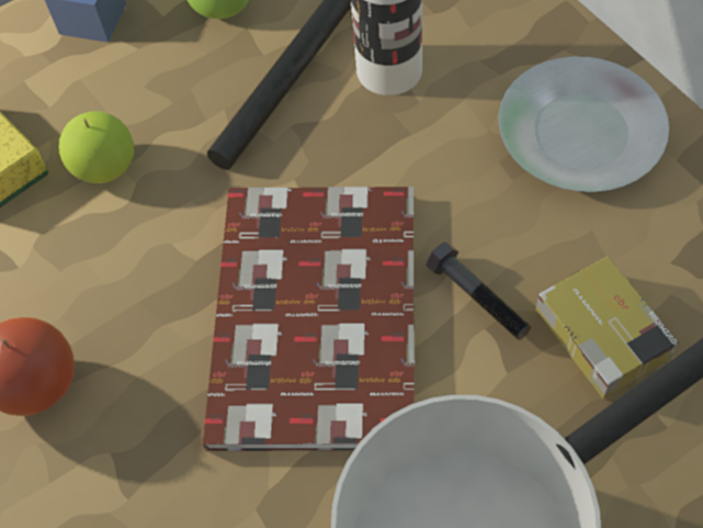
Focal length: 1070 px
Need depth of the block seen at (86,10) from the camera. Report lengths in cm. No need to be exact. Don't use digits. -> Ninety-nine centimetres.
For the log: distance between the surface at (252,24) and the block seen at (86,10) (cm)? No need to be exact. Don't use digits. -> Fifteen centimetres.
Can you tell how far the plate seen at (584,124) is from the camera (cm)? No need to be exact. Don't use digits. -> Ninety-four centimetres.
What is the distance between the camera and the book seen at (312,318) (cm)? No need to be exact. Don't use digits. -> Eighty-five centimetres.
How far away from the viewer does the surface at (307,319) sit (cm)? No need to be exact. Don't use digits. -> Eighty-five centimetres.
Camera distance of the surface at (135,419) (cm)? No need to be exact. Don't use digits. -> Eighty-three centimetres.
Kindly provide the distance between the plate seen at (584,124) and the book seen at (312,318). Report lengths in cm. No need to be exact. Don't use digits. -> Thirty centimetres.
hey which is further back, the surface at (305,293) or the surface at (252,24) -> The surface at (252,24).
